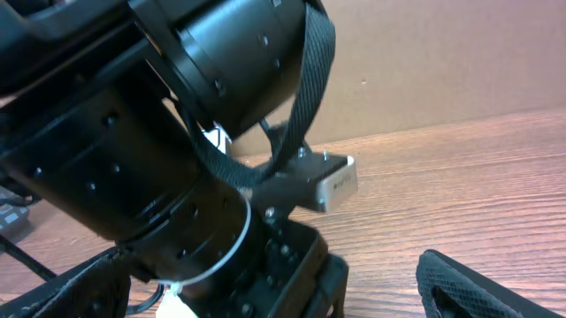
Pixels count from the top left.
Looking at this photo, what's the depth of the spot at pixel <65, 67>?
93 millimeters

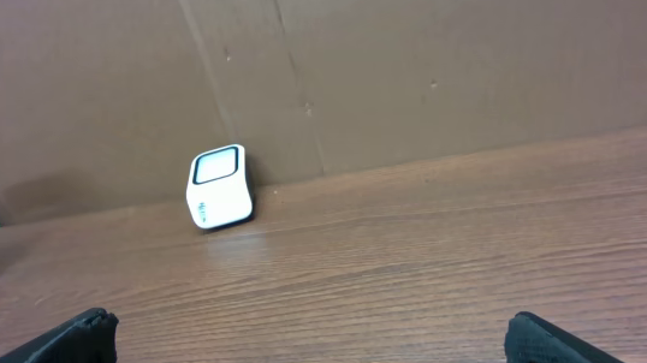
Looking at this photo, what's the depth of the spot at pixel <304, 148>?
648 millimeters

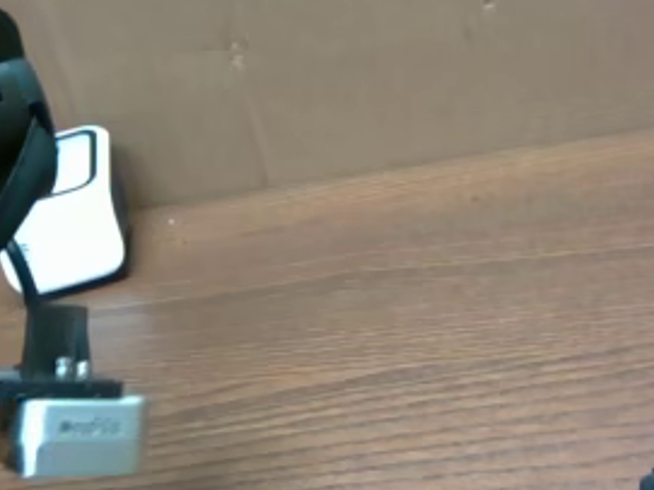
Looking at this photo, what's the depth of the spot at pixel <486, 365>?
400 millimeters

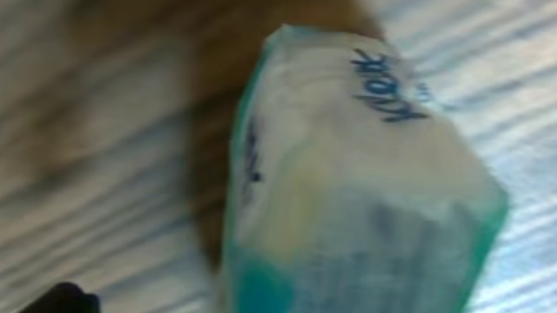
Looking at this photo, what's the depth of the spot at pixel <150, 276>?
122 millimeters

